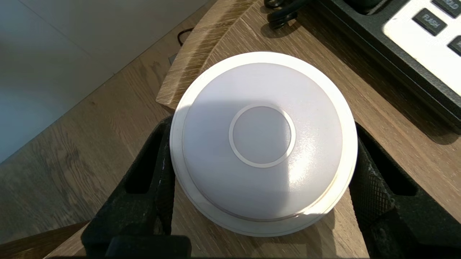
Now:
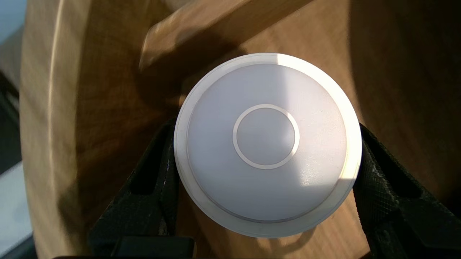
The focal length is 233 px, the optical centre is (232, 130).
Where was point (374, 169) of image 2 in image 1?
on the gripper
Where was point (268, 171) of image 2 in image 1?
moved
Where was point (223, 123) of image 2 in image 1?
moved
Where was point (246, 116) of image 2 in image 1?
moved
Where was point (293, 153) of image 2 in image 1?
moved
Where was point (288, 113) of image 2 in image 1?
moved
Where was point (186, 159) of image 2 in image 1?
moved
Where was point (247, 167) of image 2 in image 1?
moved
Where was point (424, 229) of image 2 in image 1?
on the gripper
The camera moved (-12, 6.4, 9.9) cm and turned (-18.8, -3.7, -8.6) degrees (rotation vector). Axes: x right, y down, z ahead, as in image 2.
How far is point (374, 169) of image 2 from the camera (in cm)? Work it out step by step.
In image 1: it moves with the camera, so can't triangulate
Estimated depth ≈ 7.7 cm
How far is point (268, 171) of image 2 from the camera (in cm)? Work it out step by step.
In image 1: it moved, so can't triangulate
Estimated depth ≈ 8.2 cm
